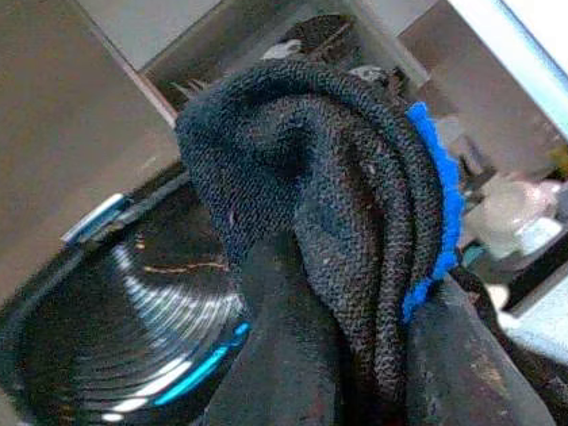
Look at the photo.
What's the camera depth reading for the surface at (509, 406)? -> I'd say 59 millimeters.
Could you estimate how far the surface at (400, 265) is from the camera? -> Approximately 76 millimeters.
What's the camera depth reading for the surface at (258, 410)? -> Estimated at 60 millimeters.
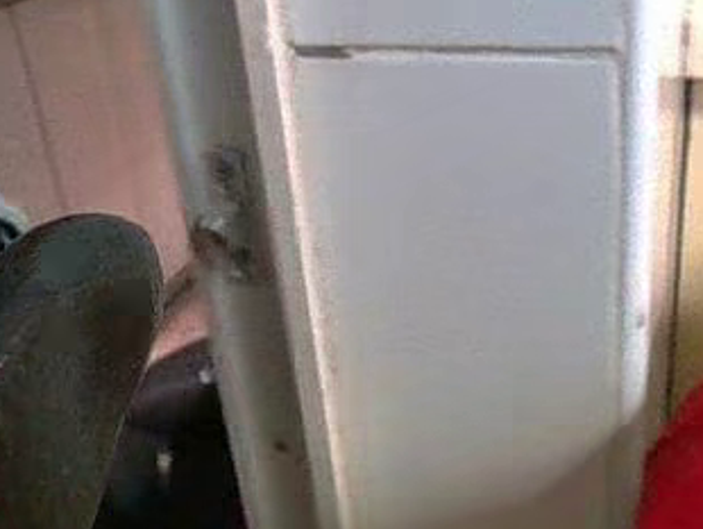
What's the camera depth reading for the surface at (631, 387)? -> I'd say 380 millimeters.
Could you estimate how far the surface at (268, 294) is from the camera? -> Approximately 402 millimeters.
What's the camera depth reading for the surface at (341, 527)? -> Estimated at 475 millimeters.
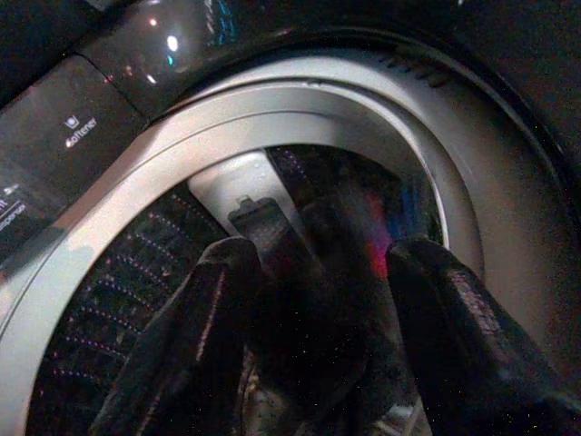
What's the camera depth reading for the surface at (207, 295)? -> I'd say 71 millimeters.
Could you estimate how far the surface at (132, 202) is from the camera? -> Approximately 417 millimeters.
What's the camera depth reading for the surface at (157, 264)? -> Estimated at 504 millimeters.
